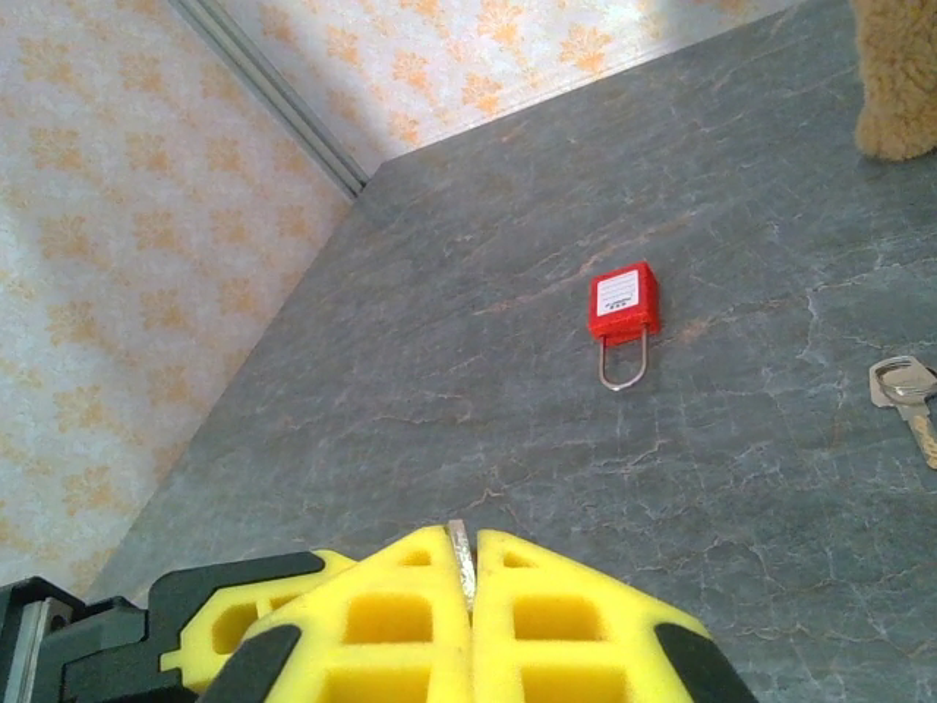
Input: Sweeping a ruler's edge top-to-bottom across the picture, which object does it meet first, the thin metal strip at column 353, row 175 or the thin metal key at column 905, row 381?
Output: The thin metal strip
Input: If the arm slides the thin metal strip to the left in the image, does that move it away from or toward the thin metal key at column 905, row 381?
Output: Away from
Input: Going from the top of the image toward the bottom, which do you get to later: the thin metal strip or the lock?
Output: The lock
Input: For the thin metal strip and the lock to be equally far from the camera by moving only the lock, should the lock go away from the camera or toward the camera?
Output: Away from the camera
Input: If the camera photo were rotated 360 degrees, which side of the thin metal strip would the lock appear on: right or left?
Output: Right
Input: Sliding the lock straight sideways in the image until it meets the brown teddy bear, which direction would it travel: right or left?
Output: Right
